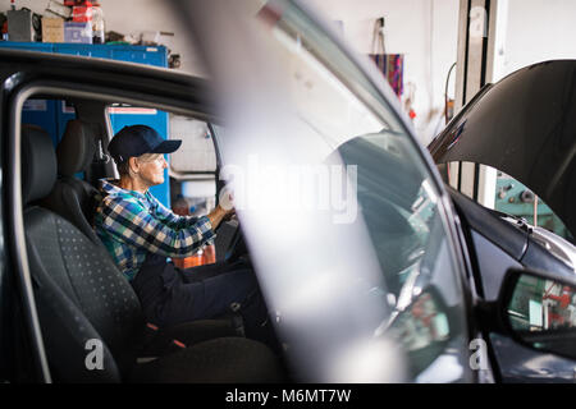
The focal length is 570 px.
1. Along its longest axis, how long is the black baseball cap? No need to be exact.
1 ft
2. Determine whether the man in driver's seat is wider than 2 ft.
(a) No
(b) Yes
a
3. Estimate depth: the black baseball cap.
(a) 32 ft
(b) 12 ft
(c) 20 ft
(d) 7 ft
d
